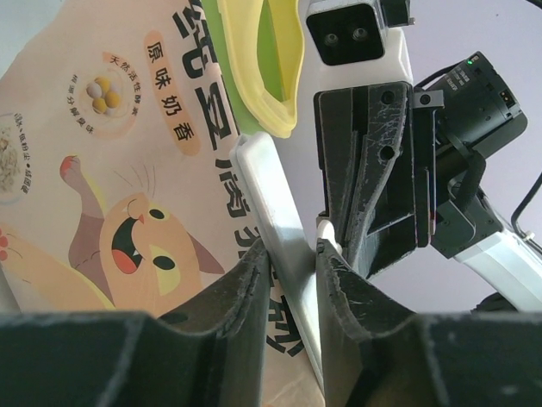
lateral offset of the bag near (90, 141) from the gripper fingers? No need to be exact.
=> 4 in to the left
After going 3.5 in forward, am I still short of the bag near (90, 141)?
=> no
